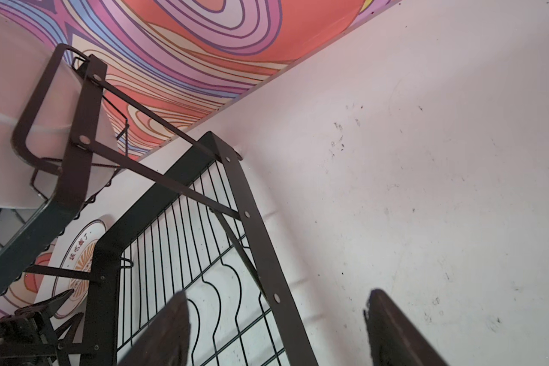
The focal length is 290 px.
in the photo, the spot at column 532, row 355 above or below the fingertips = below
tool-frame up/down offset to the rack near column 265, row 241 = down 15.1 cm
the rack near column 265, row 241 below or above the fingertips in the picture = above
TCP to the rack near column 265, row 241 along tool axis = 18.0 cm
